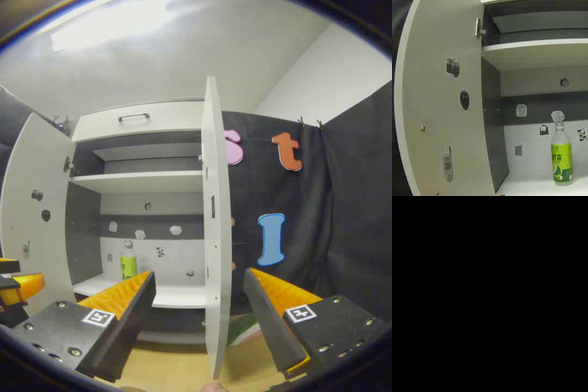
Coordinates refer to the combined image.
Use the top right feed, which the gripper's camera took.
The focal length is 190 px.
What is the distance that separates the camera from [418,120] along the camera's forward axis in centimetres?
21.6

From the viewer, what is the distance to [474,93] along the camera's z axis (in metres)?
0.400

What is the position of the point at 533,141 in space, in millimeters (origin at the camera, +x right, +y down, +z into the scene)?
(156, 184, 655)

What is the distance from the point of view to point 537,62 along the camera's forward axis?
1.988 ft

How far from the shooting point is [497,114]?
0.624m

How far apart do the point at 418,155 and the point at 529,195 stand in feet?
1.220

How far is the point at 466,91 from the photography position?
36.6 cm

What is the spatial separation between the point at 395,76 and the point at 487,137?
34.6 cm

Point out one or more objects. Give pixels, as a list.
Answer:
- clear bottle (561, 153)

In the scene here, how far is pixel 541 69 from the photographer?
26.83 inches

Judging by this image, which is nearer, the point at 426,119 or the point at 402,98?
the point at 402,98

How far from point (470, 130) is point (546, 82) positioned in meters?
0.419

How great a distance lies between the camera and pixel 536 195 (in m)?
0.428

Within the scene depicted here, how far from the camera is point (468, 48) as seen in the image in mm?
385

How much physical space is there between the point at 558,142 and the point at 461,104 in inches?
12.14

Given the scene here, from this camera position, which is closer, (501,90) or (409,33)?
(409,33)

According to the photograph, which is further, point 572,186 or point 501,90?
point 501,90

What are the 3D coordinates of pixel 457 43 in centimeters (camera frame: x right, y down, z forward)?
(-6.6, -11.4, 33.6)
